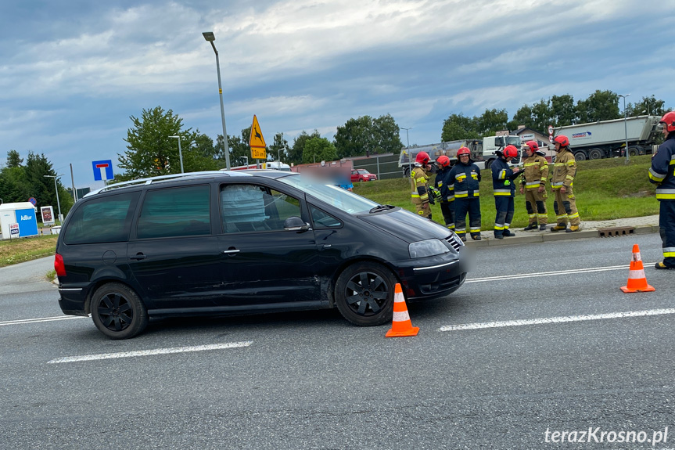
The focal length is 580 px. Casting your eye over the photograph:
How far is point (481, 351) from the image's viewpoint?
4938 mm

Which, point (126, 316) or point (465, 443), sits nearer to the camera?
point (465, 443)

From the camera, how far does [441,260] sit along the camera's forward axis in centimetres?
591

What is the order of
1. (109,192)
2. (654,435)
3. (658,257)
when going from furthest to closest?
(658,257), (109,192), (654,435)

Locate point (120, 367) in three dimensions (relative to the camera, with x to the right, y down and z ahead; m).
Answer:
(-2.12, 1.39, 5.65)

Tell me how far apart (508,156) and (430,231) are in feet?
25.7

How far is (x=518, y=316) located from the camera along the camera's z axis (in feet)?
19.5

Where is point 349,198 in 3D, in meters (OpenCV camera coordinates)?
(0.14, -0.31, 6.77)

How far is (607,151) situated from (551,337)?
159ft

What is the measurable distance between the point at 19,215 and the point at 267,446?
4038cm

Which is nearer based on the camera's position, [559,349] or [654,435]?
[654,435]

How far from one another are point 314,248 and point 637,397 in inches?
128

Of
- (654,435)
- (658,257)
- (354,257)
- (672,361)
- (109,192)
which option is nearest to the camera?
(654,435)

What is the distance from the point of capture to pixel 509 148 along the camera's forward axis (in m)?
13.5

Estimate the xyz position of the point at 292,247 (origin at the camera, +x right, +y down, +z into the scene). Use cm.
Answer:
(-47, 24, 607)

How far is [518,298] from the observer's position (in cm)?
677

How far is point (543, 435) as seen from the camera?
3.38 metres

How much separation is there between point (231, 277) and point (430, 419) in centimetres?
314

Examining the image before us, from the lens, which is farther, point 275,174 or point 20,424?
point 275,174

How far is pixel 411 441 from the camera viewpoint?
346 cm

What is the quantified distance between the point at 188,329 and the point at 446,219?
8409 mm

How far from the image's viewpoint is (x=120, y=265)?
653cm

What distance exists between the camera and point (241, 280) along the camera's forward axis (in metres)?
6.22
